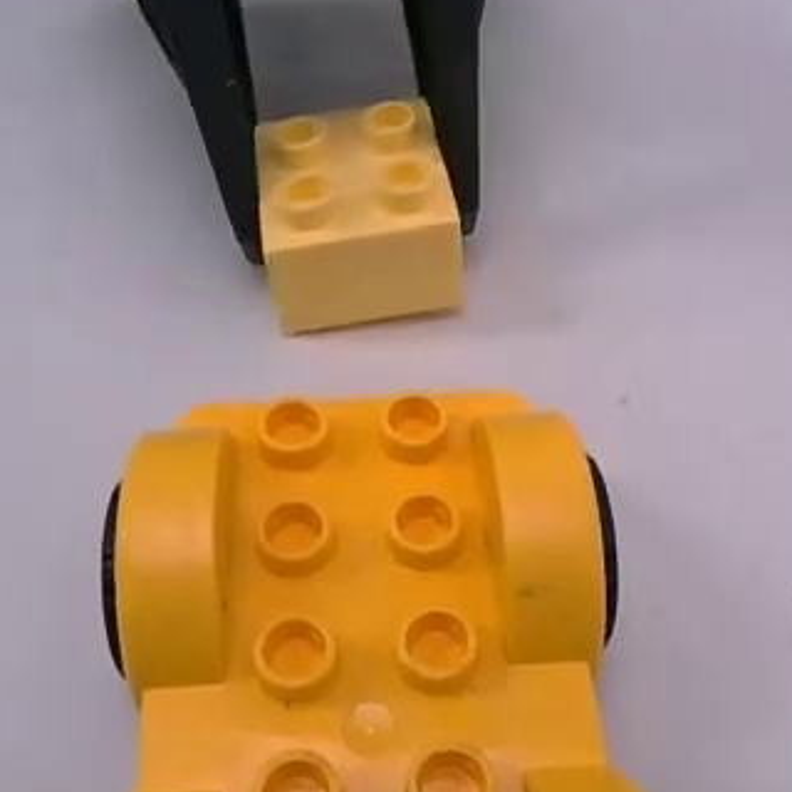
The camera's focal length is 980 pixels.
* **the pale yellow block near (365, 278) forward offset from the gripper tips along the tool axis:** 87 millimetres
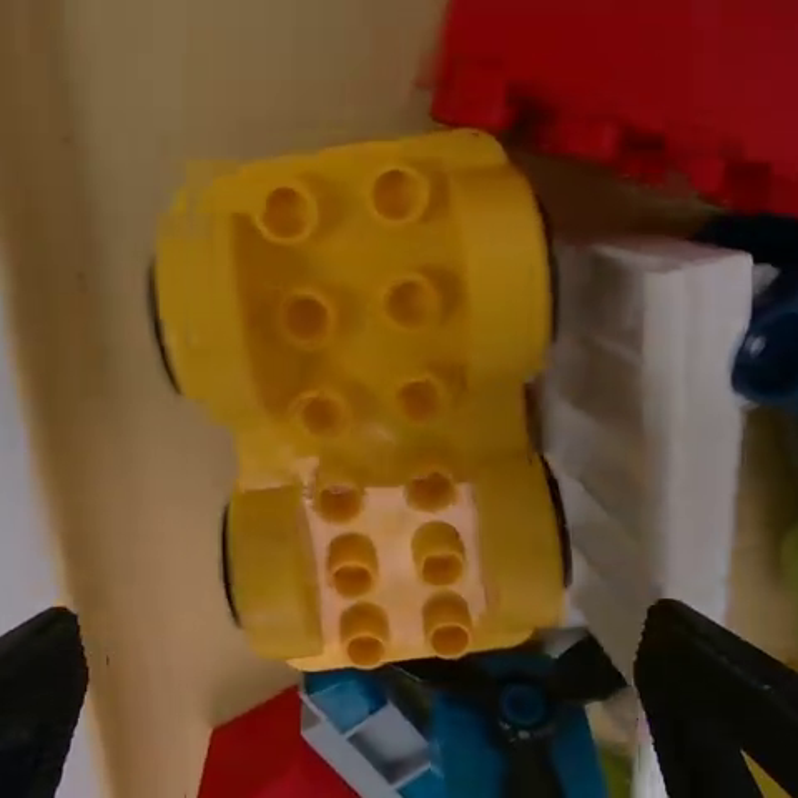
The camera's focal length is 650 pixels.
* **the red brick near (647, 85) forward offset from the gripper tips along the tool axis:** 29 millimetres
